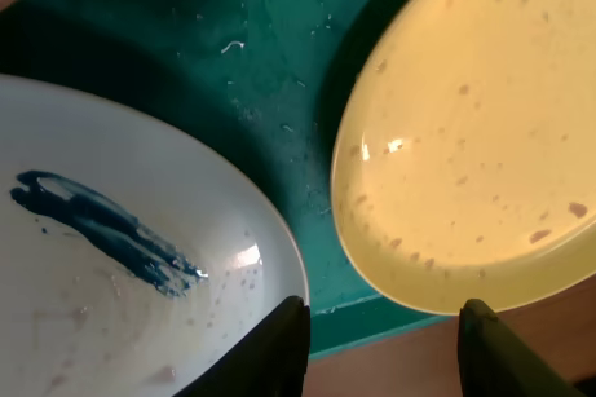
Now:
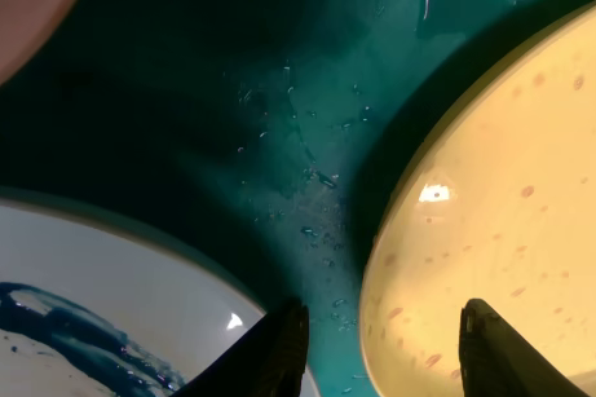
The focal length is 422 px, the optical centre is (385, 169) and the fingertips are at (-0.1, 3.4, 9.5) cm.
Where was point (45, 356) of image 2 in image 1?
[70, 237]
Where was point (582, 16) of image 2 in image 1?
out of view
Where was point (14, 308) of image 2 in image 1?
[41, 193]
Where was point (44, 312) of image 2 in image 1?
[67, 197]
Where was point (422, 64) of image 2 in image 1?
out of view
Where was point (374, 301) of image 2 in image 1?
[342, 190]
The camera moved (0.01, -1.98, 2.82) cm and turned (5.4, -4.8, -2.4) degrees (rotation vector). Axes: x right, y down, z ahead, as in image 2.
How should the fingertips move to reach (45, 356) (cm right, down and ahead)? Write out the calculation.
In image 1: (70, 237)
Lens distortion: small
With the camera's turn undone = (70, 237) rotated by (-5.4, 4.8, 2.4) degrees = (114, 261)
Shift in y = 261 − 356 = -95 px
Pixels from centre = 261 − 169 = 92 px
Depth = (focal length × move down − pixels from centre × move ahead) ÷ shift = (422 × (-1.98) − 92 × 2.82) ÷ (-95) = (-835.56 − 259.44) ÷ (-95) = -1095 ÷ (-95) = 11.5 cm
Right of the camera ≈ -9.4 cm
Down from the camera ≈ 5.2 cm
Offset = (right, down, depth) − fingertips = (-9.4, 5.2, 11.5) − (-0.1, 3.4, 9.5) = (-9.3, 1.8, 2.0) cm
If I closed now, would that point be between the fingertips? no
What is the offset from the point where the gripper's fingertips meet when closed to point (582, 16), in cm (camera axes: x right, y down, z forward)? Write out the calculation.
In image 1: out of view, so can't triangulate
Depth ≈ 9.6 cm
Right of the camera = (x − centre x) × depth ÷ focal length = (582 − 385) × 9.6 ÷ 422 = 4.5 cm
Down from the camera = (y − centre y) × depth ÷ focal length = (16 − 169) × 9.6 ÷ 422 = -3.5 cm
Offset = (right, down, depth) − fingertips = (4.5, -3.5, 9.6) − (-0.1, 3.4, 9.5) = (4.6, -6.9, 0.1) cm
If I closed now, would that point be between the fingertips? no
